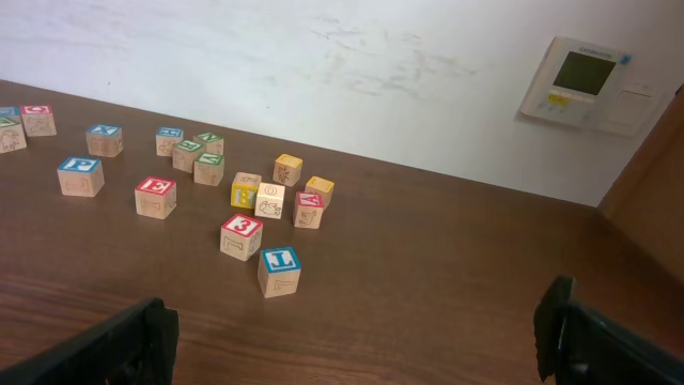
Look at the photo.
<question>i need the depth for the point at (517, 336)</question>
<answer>Its depth is about 33.8 cm.</answer>
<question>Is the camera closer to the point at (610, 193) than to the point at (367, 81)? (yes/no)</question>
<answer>No</answer>
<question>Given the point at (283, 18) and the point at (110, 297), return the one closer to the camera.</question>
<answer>I'd say the point at (110, 297).</answer>
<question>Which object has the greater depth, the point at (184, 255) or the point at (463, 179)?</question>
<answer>The point at (463, 179) is deeper.</answer>
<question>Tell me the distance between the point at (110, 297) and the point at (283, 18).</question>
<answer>Straight line: 43.5 cm.</answer>
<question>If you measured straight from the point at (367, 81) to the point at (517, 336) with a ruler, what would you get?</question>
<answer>Around 41.5 cm.</answer>
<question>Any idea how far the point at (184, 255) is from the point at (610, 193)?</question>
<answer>They're about 75.2 cm apart.</answer>
